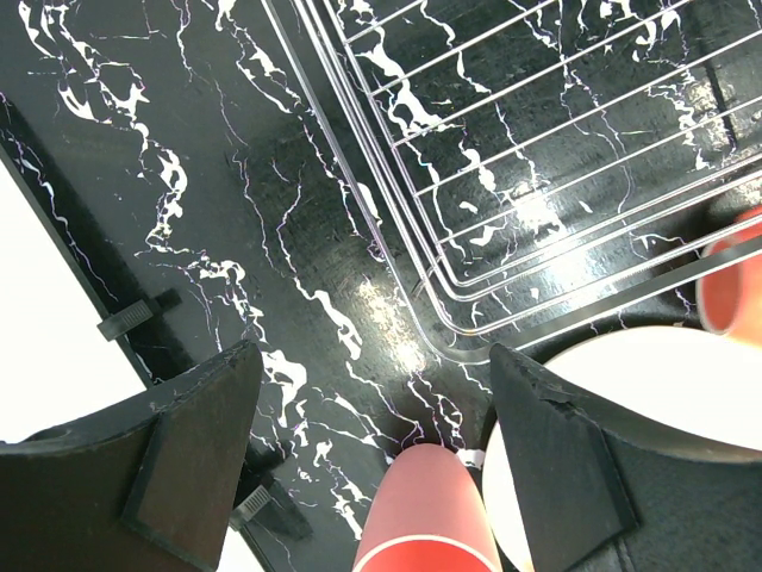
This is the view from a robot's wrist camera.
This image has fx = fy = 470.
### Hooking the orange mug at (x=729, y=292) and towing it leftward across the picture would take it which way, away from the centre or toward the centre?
Toward the centre

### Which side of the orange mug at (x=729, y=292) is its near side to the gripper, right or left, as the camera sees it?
Left

